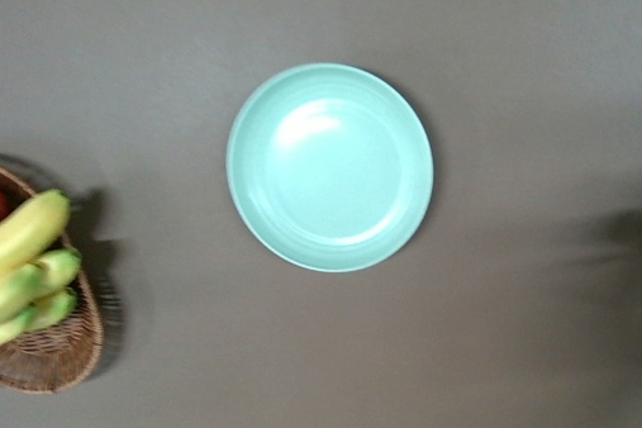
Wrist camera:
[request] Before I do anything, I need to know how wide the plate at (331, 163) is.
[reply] It measures about 20.0 cm.
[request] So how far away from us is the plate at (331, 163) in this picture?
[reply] It's 49.1 cm away.
